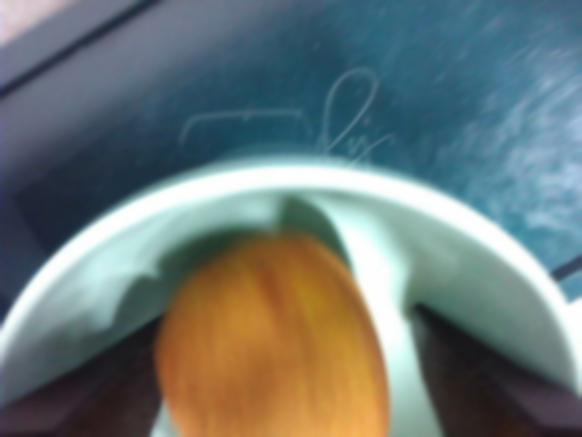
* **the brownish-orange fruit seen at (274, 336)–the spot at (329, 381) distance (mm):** 14
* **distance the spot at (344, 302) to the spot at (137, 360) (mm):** 49
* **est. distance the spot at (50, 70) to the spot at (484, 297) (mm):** 138
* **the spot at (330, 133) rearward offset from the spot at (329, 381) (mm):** 50
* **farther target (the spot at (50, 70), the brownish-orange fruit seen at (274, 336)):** spot at (50, 70)
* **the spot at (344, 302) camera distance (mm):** 93
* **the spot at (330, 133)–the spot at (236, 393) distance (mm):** 84
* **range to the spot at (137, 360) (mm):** 95
